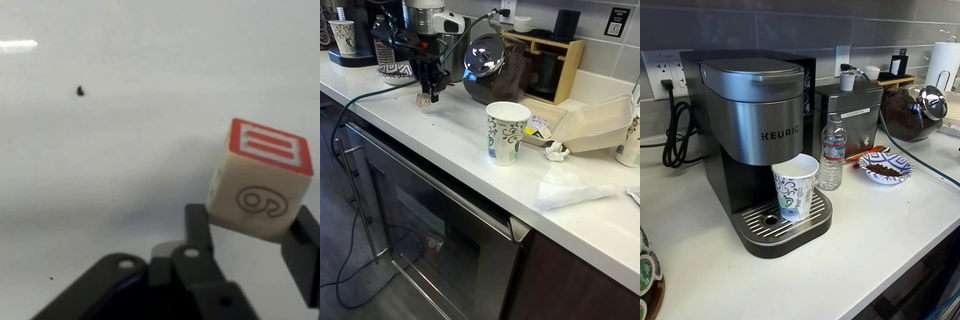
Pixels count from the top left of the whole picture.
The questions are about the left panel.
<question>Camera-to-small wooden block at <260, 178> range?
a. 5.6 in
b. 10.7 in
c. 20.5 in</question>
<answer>a.</answer>
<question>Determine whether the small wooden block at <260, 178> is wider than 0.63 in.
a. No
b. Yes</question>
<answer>b.</answer>
